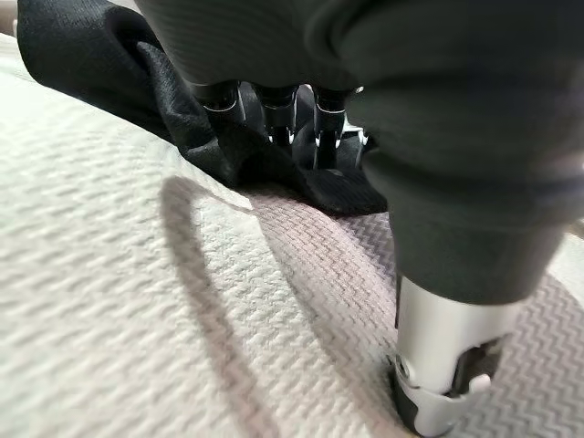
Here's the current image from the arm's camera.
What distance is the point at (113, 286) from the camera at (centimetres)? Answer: Estimated at 7.1cm.
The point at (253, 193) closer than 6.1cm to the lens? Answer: nope
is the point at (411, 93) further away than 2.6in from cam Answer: nope
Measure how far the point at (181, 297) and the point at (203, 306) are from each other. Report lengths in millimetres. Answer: Somewhere around 7mm.
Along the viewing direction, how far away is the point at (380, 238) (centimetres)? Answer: 12.2cm.
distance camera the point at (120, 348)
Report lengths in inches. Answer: Somewhere near 2.5in.
